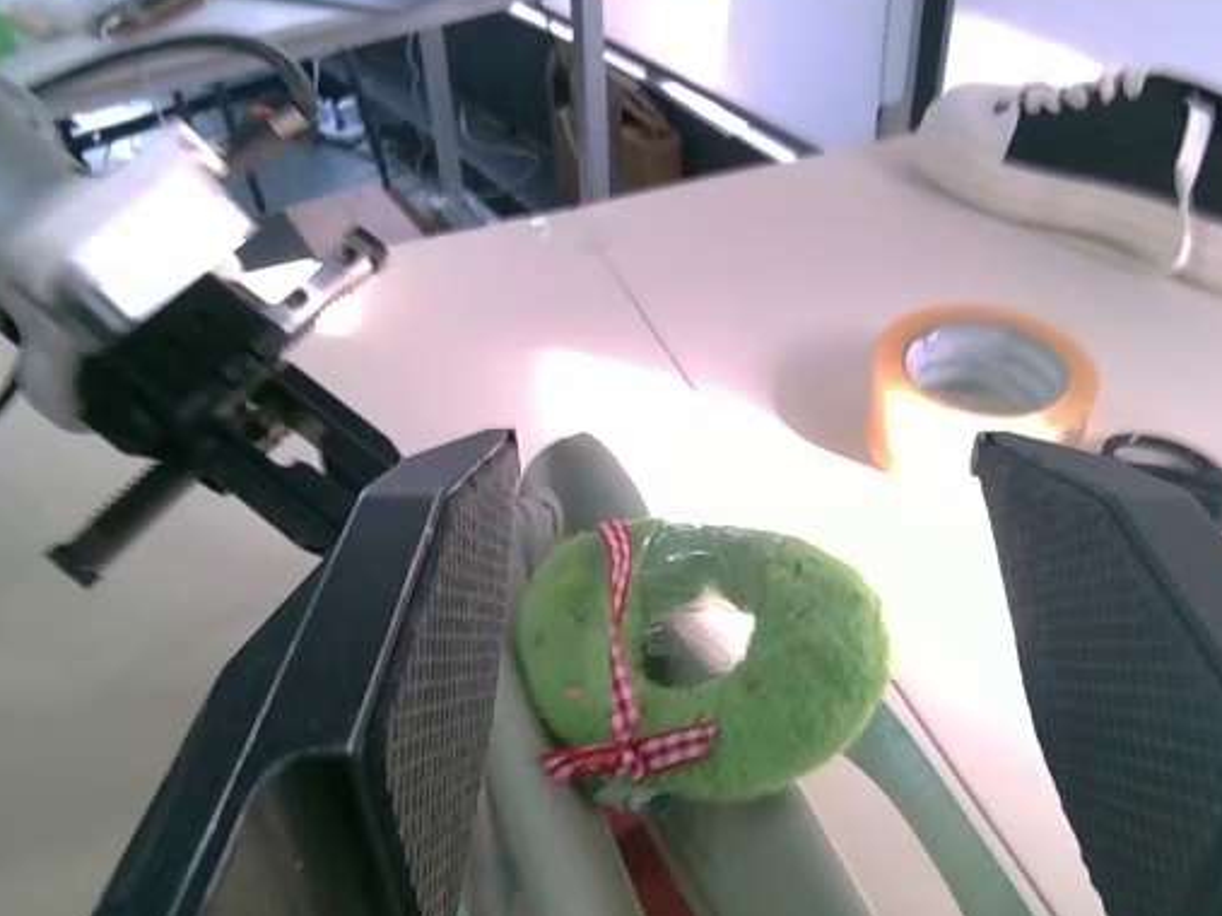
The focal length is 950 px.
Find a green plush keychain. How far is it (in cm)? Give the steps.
Position in the image: (736, 734)
Edges: (518, 646), (888, 678)
Apparent span = √((888 - 518)² + (678 - 646)²) = 371 px
True span ≈ 7.3 cm
Distance = focal length · true span / apparent span = 950 · 7.3 / 371 = 18.7 cm
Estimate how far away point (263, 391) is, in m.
0.25
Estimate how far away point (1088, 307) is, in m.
0.53
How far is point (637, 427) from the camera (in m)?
0.48
